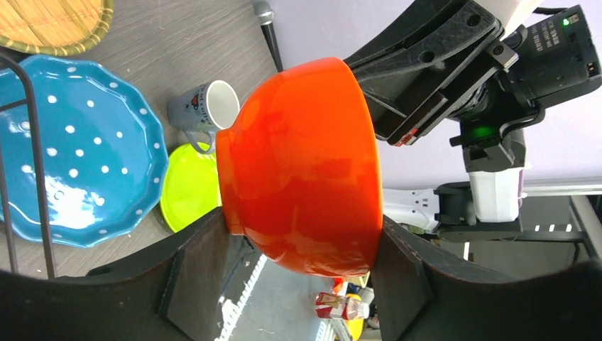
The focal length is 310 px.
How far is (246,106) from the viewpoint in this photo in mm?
129

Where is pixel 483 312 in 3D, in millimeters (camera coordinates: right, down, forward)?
(32, 25, 54)

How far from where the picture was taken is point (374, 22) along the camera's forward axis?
0.658 meters

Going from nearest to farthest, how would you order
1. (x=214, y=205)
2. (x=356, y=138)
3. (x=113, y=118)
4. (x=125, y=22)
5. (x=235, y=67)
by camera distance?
(x=356, y=138) → (x=113, y=118) → (x=125, y=22) → (x=214, y=205) → (x=235, y=67)

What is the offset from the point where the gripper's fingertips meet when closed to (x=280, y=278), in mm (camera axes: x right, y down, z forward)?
(-43, 221, 539)

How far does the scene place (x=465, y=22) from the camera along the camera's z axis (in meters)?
0.185

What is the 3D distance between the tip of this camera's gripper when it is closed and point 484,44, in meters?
0.159

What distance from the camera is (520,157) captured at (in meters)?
0.317

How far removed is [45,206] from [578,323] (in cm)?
27.4

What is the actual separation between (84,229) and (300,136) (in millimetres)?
322

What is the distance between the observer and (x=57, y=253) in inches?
12.27

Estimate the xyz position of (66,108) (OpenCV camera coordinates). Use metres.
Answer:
(-0.247, -0.066, 0.319)

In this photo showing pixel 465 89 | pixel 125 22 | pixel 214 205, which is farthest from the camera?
pixel 214 205

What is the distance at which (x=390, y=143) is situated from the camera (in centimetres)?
23.3

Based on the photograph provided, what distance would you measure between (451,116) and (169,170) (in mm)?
359

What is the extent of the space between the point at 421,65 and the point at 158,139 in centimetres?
34.1

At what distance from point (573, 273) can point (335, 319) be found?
0.879 metres

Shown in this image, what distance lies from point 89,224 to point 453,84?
377mm

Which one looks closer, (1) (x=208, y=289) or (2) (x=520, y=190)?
(1) (x=208, y=289)

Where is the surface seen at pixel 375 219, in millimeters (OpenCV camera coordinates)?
(27, 18, 112)

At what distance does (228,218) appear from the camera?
0.129 metres

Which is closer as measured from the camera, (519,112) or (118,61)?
(519,112)

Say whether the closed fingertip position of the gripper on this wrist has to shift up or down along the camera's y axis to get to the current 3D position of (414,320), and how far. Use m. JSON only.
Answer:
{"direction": "down", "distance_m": 0.020}

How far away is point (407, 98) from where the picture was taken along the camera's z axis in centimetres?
21.5

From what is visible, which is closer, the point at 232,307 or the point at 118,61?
the point at 118,61

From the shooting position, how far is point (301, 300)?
0.766m

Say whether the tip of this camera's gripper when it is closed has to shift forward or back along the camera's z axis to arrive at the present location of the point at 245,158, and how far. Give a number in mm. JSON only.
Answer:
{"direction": "back", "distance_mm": 30}
